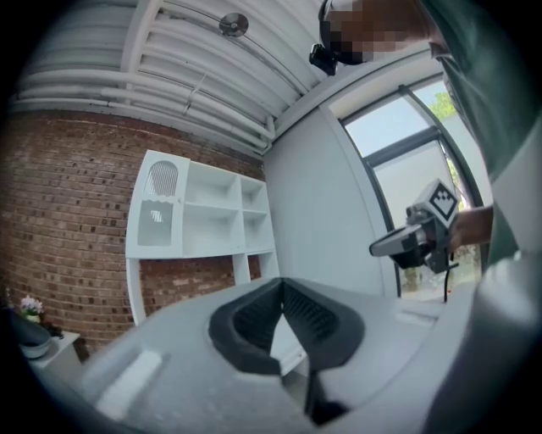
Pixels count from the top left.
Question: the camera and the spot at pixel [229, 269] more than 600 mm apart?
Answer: yes

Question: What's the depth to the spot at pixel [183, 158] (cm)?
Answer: I'd say 72.2 cm.

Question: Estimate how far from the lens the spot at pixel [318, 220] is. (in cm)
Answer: Around 114.6 cm.

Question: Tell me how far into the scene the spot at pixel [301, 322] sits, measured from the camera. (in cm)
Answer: Maybe 7.8 cm.

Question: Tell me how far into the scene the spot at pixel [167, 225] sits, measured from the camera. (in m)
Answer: 0.577 m.

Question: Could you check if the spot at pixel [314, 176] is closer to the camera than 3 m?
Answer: yes

